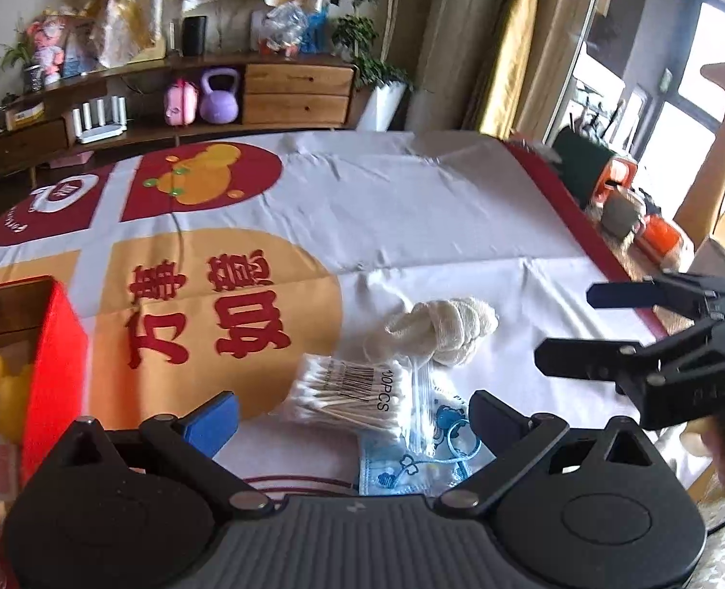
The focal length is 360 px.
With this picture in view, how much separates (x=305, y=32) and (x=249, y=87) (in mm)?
450

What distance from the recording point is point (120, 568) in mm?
32

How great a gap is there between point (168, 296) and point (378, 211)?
0.858 feet

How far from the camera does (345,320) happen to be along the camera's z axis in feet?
0.958

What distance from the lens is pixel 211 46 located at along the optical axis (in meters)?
1.381

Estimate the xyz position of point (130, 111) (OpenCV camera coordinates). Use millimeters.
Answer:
(-1155, -936, 1359)

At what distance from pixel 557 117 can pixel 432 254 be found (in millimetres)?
1765

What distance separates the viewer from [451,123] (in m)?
1.744

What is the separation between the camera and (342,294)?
30.8 cm

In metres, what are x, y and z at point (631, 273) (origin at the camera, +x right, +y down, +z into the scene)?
(0.469, -0.041, 0.499)

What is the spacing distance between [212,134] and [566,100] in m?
1.809

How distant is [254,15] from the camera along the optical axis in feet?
4.390

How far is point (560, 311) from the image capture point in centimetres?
35.8

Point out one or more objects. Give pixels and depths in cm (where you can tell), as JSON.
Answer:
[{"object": "red box", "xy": [45, 363]}, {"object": "blue patterned face mask", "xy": [413, 460], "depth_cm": 19.9}, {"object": "knotted white cloth", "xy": [435, 331], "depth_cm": 25.7}, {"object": "yellow soft toy", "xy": [2, 387]}]

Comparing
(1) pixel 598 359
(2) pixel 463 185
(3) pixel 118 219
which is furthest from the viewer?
(2) pixel 463 185

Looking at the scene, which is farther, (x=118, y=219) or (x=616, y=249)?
(x=616, y=249)

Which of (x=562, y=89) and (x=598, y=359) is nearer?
(x=598, y=359)

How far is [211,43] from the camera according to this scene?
53.73 inches
